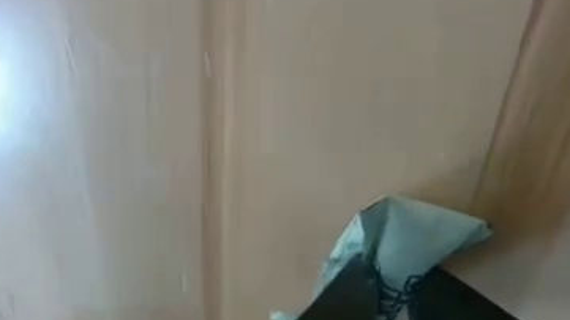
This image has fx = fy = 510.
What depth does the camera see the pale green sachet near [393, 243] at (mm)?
96 mm
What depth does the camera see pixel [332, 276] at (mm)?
110 mm
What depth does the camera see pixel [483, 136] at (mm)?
86 mm
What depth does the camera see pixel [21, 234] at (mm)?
145 mm
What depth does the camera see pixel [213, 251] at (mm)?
122 mm
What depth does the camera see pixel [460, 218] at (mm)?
91 mm
